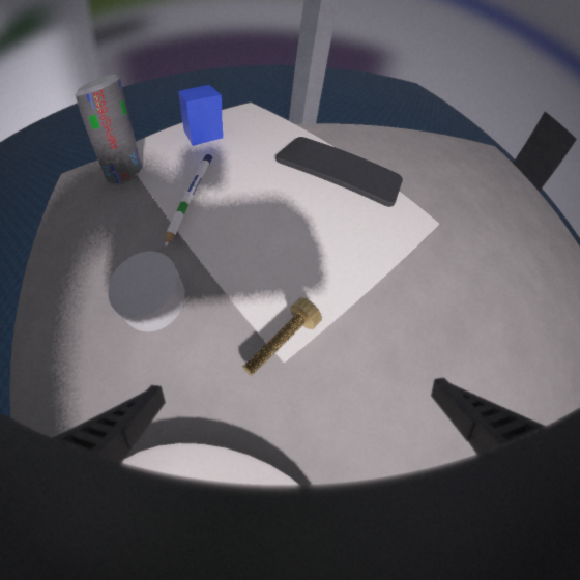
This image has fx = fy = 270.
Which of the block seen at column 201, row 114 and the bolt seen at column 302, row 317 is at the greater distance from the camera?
The block
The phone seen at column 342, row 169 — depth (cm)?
Approx. 30.6 cm
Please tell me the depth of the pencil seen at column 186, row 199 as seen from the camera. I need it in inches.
Approx. 9.9 in
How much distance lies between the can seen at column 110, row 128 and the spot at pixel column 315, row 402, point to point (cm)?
Approx. 33.2 cm
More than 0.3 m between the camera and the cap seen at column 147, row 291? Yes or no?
No
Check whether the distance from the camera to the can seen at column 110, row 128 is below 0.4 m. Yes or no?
Yes
